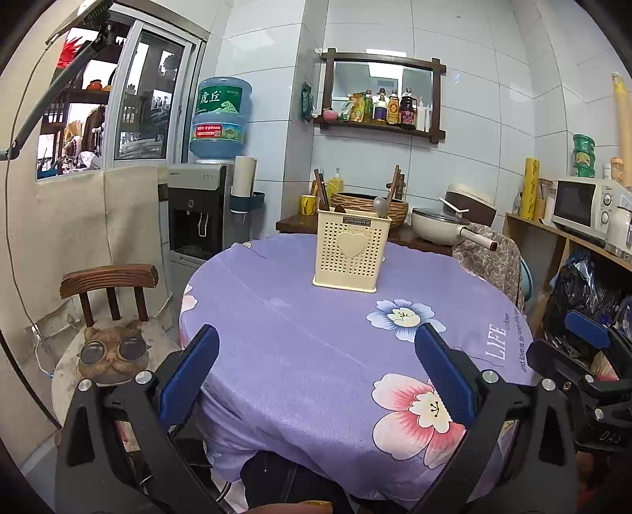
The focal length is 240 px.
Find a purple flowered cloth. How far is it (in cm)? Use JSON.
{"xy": [316, 377], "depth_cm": 25.9}
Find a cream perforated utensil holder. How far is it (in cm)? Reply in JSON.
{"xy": [352, 240], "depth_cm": 45.9}
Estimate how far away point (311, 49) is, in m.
1.019
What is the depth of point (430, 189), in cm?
128.9
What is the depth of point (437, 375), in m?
0.082
